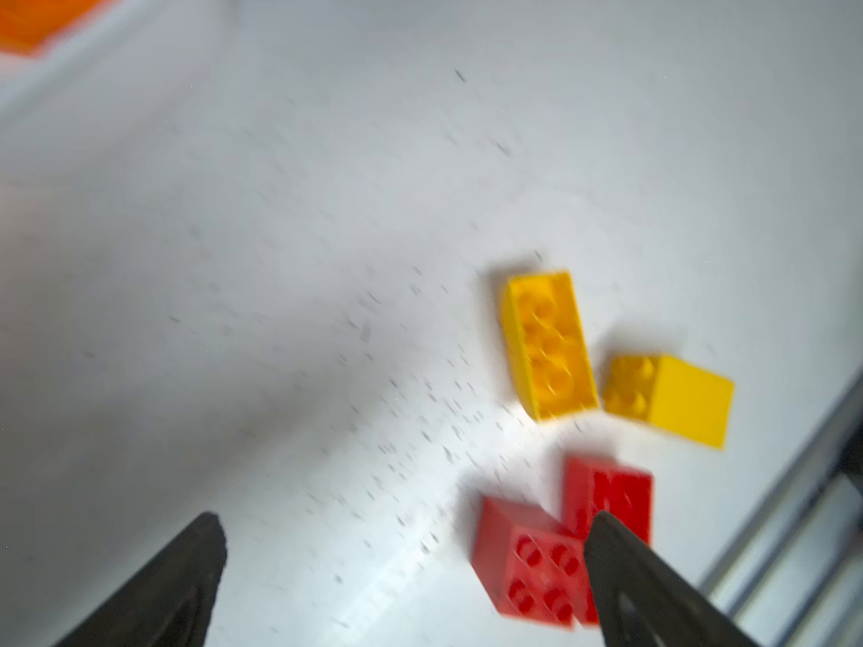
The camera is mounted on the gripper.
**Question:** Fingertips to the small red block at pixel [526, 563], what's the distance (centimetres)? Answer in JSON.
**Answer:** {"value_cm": 9.0}

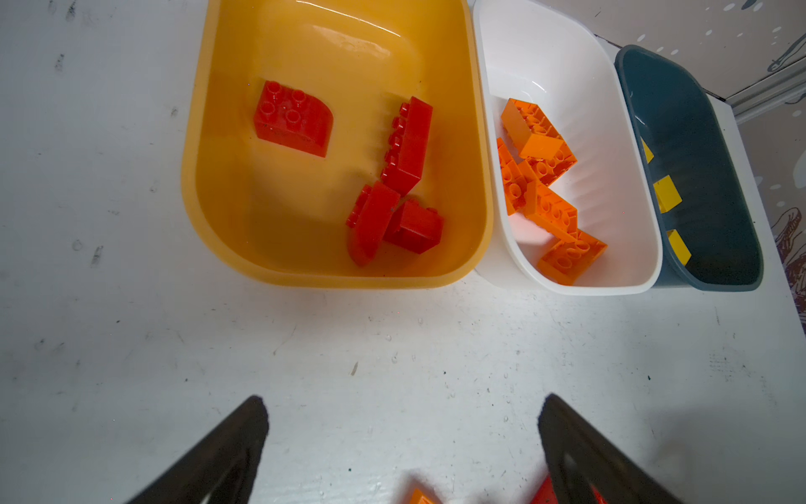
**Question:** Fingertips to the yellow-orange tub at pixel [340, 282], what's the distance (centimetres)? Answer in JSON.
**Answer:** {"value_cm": 6.0}

